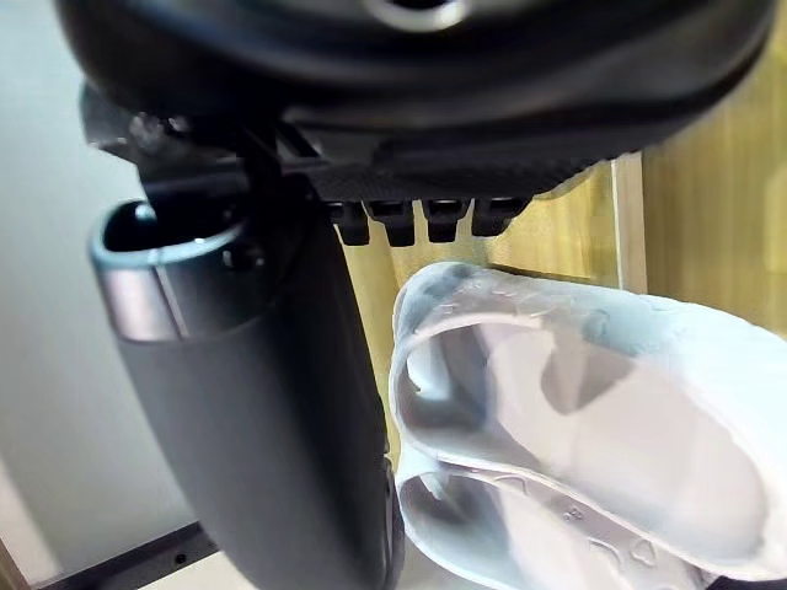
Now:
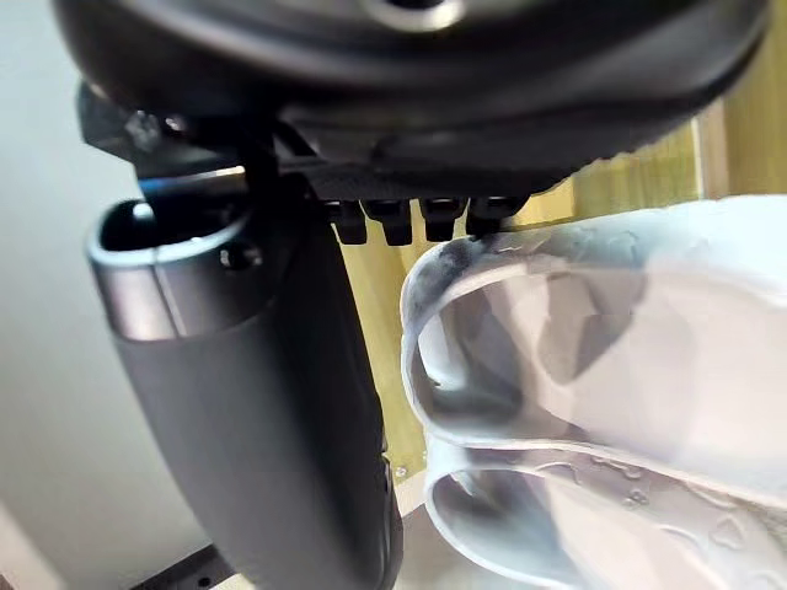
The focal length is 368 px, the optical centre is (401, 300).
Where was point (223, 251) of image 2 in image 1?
on the gripper
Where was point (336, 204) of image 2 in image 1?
on the gripper
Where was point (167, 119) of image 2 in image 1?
on the gripper
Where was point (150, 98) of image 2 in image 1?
on the gripper
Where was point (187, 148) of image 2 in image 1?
on the gripper
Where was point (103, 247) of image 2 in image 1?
on the gripper
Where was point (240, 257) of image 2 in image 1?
on the gripper
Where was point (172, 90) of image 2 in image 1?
on the gripper
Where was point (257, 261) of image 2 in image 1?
on the gripper
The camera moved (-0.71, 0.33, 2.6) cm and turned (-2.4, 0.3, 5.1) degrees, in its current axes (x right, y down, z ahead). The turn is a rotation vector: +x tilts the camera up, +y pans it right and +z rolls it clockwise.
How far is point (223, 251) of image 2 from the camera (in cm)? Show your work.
Same point in image 1: it moves with the camera, so can't triangulate
Estimated depth ≈ 5.1 cm
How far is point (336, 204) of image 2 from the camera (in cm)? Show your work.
Same point in image 1: it moves with the camera, so can't triangulate
Estimated depth ≈ 8.7 cm
